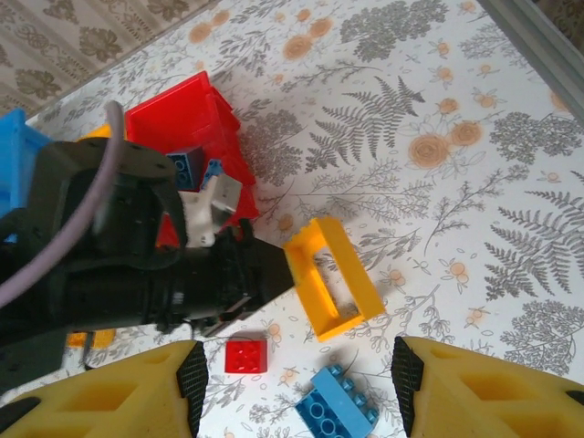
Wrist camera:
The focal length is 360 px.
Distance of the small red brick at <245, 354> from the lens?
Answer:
About 36.2 cm.
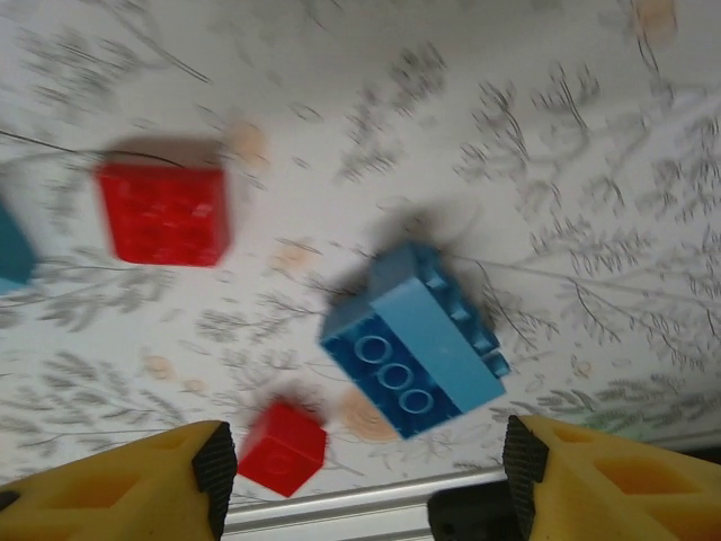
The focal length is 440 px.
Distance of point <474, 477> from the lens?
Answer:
About 23.5 cm.
